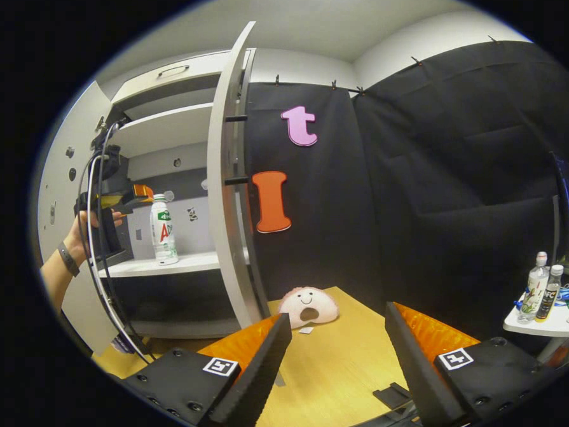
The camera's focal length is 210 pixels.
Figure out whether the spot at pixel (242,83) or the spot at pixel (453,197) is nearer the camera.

spot at pixel (242,83)

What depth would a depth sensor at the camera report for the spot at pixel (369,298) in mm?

1002

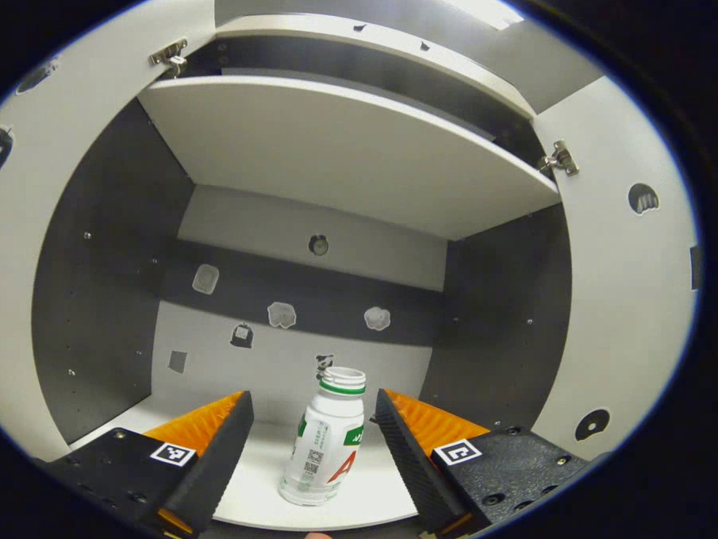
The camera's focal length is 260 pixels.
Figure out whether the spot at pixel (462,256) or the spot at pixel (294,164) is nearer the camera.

spot at pixel (294,164)

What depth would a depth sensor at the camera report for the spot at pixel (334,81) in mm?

270

